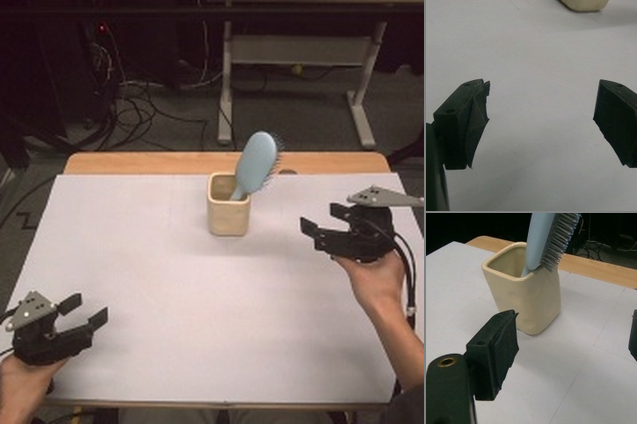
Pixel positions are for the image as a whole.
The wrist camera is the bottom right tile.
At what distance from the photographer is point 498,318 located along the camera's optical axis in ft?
0.309

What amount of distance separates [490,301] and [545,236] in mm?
223

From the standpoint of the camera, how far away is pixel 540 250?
0.630 ft

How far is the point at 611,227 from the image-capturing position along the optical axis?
1.475m

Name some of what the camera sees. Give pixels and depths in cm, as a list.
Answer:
- cup [524, 294]: 23.5 cm
- blue brush [542, 236]: 18.0 cm

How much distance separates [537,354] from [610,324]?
12.3cm

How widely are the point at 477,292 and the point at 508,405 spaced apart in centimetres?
24.6

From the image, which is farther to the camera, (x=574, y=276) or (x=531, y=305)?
(x=574, y=276)

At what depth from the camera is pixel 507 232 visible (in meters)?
1.560

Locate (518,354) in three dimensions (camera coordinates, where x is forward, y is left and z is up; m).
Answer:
(0.281, 0.017, -0.053)

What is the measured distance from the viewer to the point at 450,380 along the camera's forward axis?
0.061 metres

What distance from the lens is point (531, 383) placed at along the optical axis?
247mm

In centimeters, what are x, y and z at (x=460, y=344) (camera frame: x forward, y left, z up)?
(31.5, 10.9, -4.0)

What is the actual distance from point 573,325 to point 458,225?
127.4 centimetres

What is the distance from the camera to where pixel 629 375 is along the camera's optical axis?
0.226 metres

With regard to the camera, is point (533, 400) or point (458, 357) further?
point (533, 400)

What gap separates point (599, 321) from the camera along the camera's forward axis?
0.969 feet

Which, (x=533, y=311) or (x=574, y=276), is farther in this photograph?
(x=574, y=276)
